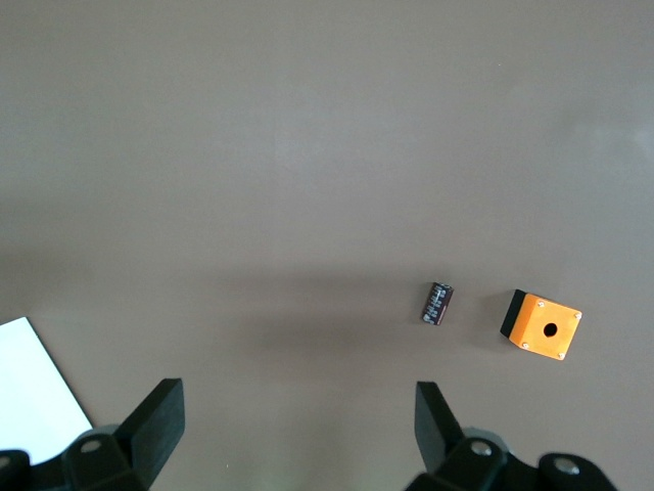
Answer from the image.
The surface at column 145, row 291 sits 61.1 cm from the camera.
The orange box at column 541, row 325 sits 57.4 cm from the camera.
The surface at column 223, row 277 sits 61.1 cm from the camera.
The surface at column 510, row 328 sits 61.6 cm from the camera.
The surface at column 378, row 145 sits 59.0 cm from the camera.
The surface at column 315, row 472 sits 66.2 cm from the camera.
